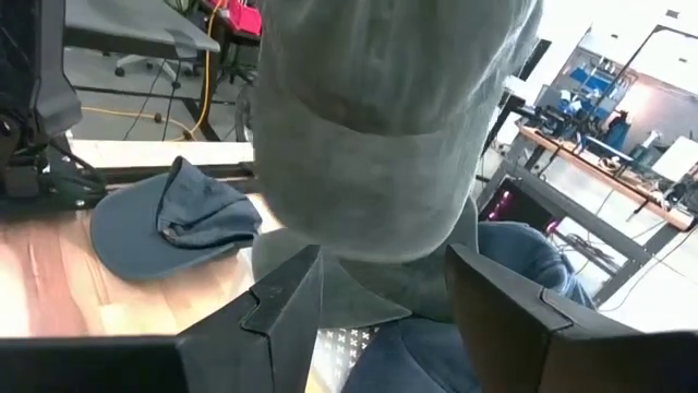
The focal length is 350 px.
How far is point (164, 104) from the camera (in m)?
2.56
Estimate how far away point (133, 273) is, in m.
0.42
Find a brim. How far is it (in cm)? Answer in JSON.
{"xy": [136, 254], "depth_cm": 44.6}
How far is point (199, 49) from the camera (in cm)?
83.7
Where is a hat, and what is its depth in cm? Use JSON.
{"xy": [170, 222], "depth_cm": 50.9}
